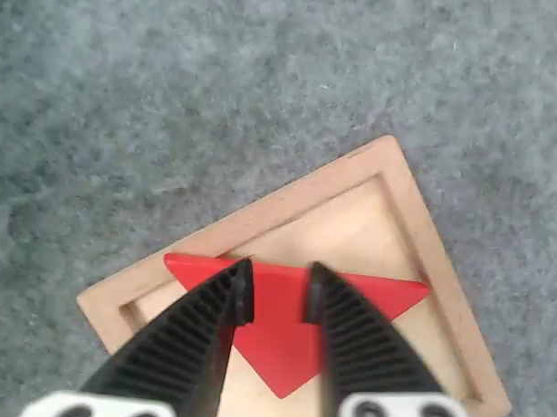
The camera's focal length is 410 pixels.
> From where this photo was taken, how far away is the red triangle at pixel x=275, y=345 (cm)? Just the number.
14.5
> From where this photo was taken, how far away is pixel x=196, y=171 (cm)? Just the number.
14.8
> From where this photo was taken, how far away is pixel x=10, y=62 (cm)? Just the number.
13.6
